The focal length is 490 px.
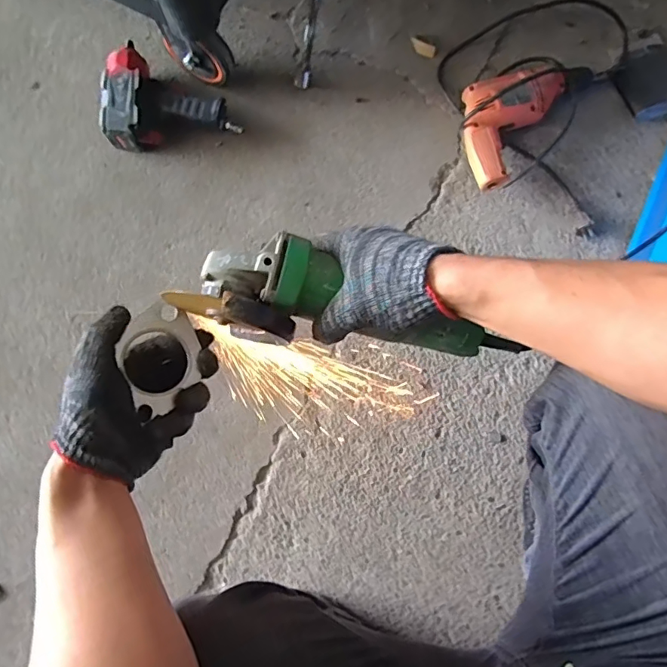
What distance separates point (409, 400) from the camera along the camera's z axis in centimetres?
75.2

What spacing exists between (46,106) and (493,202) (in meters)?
0.759

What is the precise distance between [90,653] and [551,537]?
1.222 feet

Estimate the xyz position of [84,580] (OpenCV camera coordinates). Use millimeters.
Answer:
(-151, 149, 299)

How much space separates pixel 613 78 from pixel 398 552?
843mm

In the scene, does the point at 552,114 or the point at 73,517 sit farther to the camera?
the point at 552,114

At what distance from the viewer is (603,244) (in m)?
0.786

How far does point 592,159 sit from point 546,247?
0.562 ft

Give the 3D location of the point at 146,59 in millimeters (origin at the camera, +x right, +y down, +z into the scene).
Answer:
(-323, -473, 854)

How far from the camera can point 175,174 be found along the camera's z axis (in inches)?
32.35

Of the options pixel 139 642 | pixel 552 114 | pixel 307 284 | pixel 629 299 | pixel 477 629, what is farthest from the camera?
pixel 552 114

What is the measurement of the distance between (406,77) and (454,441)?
2.003ft

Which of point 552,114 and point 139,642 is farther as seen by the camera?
point 552,114

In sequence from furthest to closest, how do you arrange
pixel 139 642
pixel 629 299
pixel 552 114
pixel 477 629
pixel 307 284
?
pixel 552 114 → pixel 477 629 → pixel 307 284 → pixel 629 299 → pixel 139 642

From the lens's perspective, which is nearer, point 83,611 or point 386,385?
point 83,611

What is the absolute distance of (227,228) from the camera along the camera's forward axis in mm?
808

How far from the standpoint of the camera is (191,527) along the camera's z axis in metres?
0.724

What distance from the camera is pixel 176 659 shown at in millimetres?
285

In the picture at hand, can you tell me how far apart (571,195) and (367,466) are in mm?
543

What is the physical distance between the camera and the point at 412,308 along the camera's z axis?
0.378 meters

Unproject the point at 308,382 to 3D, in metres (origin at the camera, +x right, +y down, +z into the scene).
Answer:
(-0.038, 0.075, 0.750)

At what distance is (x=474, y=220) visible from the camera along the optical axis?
2.641 feet

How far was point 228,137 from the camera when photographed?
0.832 meters
